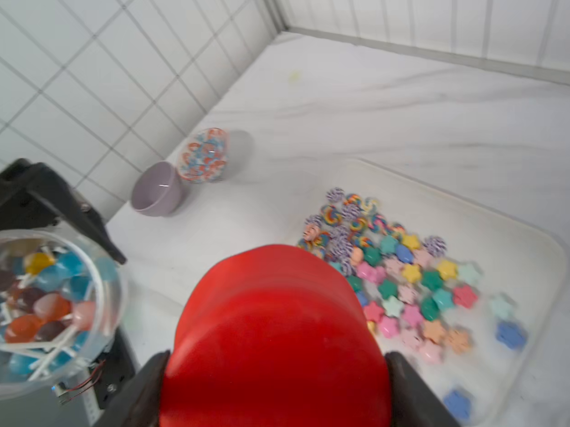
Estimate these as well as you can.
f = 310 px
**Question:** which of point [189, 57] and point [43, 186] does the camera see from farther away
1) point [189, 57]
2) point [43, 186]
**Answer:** 1

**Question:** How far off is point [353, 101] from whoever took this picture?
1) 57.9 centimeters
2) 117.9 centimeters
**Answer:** 1

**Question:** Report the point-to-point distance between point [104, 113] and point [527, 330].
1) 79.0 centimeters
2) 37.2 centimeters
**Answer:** 1

